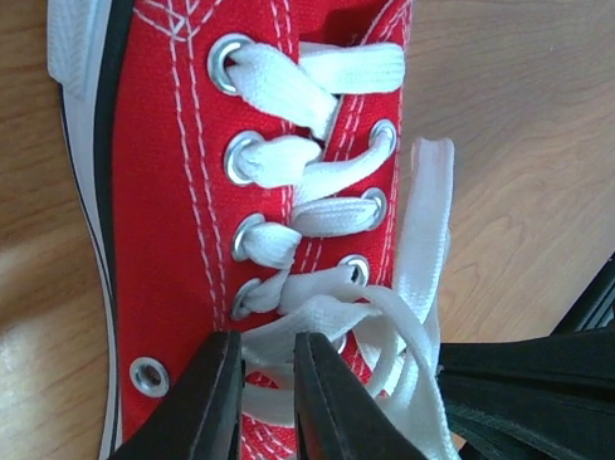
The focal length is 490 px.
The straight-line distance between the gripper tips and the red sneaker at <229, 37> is six centimetres.
